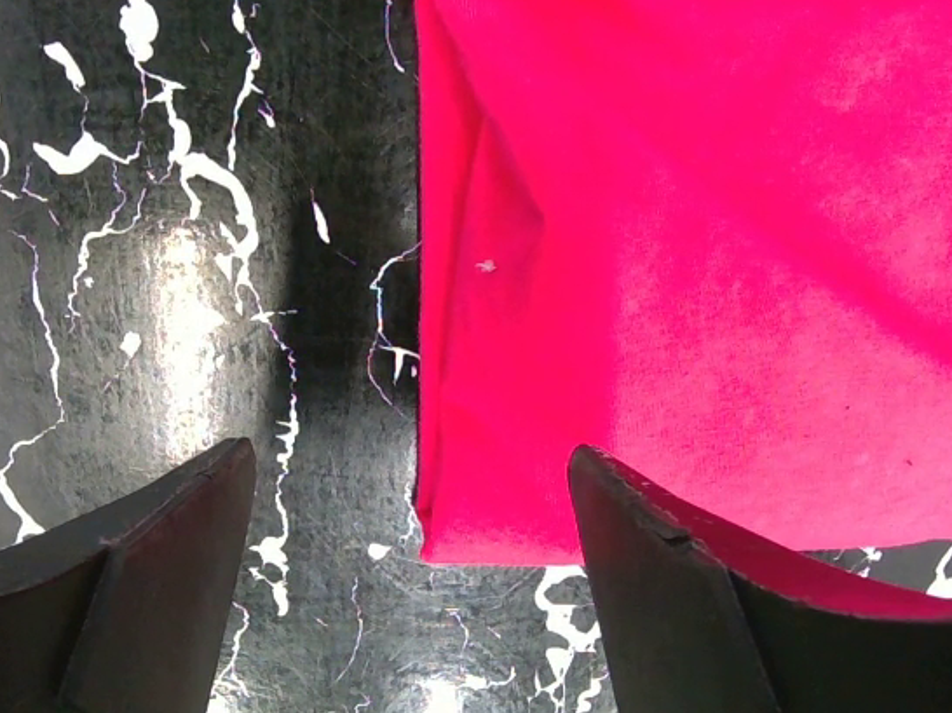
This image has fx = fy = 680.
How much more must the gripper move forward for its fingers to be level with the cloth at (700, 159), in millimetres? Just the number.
65

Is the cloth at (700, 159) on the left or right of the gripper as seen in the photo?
right

